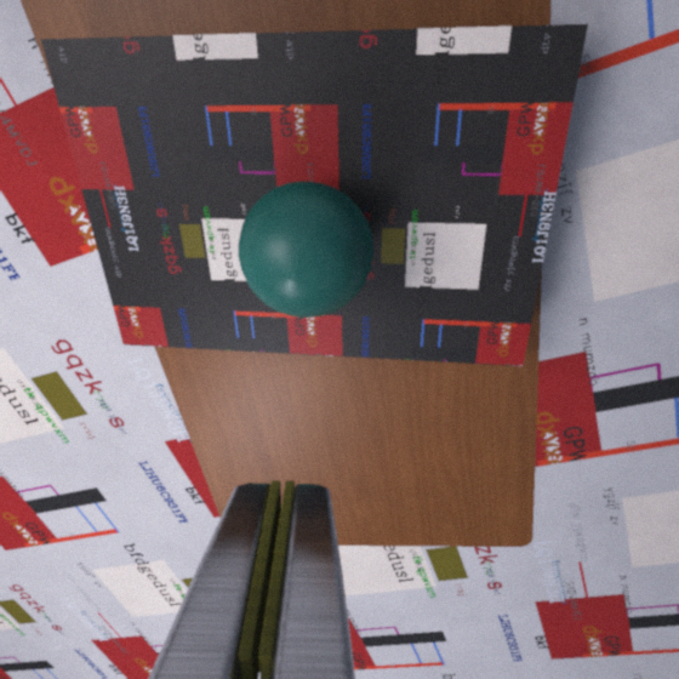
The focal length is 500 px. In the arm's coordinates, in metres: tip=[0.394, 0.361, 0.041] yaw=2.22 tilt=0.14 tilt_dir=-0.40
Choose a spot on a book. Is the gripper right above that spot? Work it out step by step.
Book: pixel (349, 124)
Going straight down, the gripper lands at: (352, 267)
Gap right in the picture ≈ -0.008 m
Gap up in the picture ≈ 0.045 m
Picture right, in the arm's axes = (cos(yaw), sin(yaw)) = (cos(2.22), sin(2.22)) = (-0.605, 0.797)
Picture up, in the arm's axes = (-sin(yaw), cos(yaw)) = (-0.797, -0.605)
Move = gap right × picture right + gap up × picture up = -0.008 × (-0.605, 0.797) + 0.045 × (-0.797, -0.605) = (-0.031, -0.034) m
Target = tip + move = (0.394, 0.361) + (-0.031, -0.034) = (0.363, 0.327) m
Distance to move = √((-0.031)² + (-0.034)²) = 0.046 m
Lined up (within 0.02 m)? 0.046 ≥ 0.02, so no
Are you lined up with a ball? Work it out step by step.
Ball: pixel (306, 249)
Going straight down, the gripper lands at: (352, 267)
Gap right in the picture ≈ -0.017 m
Gap up in the picture ≈ 0.009 m
Picture right, in the arm's axes = (cos(yaw), sin(yaw)) = (cos(2.22), sin(2.22)) = (-0.605, 0.797)
Picture up, in the arm's axes = (-sin(yaw), cos(yaw)) = (-0.797, -0.605)
Move = gap right × picture right + gap up × picture up = -0.017 × (-0.605, 0.797) + 0.009 × (-0.797, -0.605) = (0.003, -0.019) m
Target = tip + move = (0.394, 0.361) + (0.003, -0.019) = (0.397, 0.342) m
Distance to move = √(0.003² + (-0.019)²) = 0.019 m
Lined up (within 0.02 m)? 0.019 < 0.02, so yes
